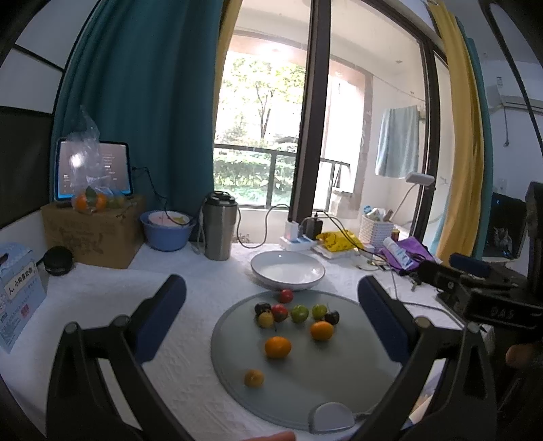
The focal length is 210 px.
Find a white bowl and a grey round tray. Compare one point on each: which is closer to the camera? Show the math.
White bowl: pixel (281, 270), depth: about 51.3 cm
Grey round tray: pixel (349, 369), depth: about 22.7 cm
Comparison: 22.7 < 51.3
Closer to the camera: grey round tray
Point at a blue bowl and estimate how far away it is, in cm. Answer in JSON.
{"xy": [163, 237], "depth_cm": 48.3}
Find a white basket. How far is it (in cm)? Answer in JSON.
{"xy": [374, 231], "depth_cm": 65.1}
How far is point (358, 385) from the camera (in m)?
0.20
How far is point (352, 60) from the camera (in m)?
1.64
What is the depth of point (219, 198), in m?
0.51
